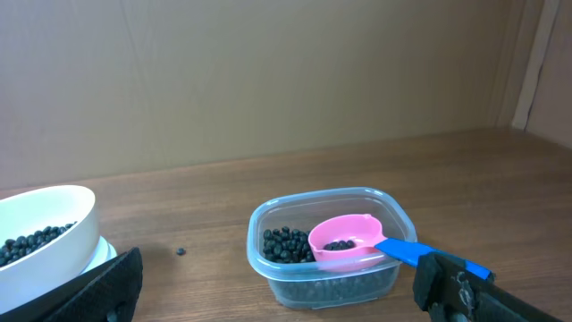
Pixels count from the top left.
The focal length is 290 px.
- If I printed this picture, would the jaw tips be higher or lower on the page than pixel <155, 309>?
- Higher
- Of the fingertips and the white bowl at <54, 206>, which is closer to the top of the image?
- The white bowl at <54, 206>
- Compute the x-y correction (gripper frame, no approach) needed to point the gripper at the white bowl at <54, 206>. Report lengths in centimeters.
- Left: 30 cm; down: 14 cm
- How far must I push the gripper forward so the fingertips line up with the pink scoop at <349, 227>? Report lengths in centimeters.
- Roughly 19 cm
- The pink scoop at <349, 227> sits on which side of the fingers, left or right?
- Right
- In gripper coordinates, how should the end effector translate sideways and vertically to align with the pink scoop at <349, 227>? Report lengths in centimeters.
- Right: 7 cm; down: 13 cm
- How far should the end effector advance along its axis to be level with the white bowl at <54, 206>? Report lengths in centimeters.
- Roughly 24 cm
